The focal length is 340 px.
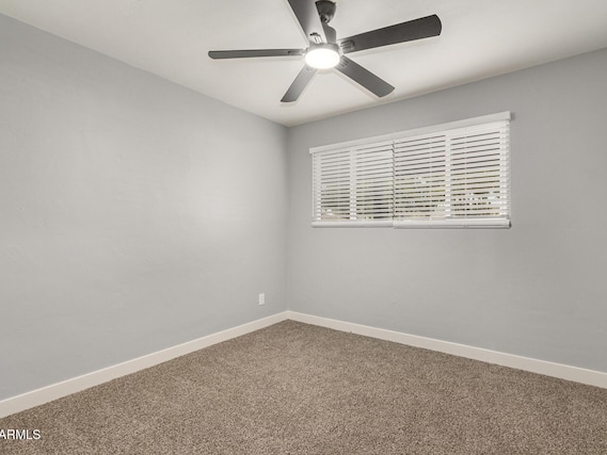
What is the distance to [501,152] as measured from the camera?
9.17 ft

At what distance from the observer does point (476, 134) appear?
2.91 meters

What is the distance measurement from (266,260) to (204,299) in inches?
35.9

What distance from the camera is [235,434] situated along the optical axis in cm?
188

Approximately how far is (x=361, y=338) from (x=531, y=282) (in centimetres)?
161

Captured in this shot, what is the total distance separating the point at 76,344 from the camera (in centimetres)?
238

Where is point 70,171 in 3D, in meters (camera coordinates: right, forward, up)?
(-1.60, 2.37, 0.39)

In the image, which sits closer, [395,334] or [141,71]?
[141,71]

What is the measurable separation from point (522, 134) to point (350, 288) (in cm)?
212

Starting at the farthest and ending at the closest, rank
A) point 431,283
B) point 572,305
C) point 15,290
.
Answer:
point 431,283, point 572,305, point 15,290

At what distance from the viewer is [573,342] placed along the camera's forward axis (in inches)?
98.9

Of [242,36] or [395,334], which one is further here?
[395,334]

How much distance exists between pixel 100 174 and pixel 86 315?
103cm

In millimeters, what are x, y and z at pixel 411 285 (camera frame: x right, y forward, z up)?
(1041, 3284, -556)

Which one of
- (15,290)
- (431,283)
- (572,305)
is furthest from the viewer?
(431,283)

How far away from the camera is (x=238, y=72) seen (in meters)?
2.79

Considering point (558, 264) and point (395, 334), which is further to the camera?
point (395, 334)

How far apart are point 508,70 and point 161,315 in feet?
11.5

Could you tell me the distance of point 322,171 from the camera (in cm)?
398

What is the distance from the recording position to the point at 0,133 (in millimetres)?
2072

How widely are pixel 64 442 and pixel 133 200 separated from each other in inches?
64.0

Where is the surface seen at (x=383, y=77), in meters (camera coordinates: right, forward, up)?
(0.68, 2.88, 1.27)

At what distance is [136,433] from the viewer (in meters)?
1.89
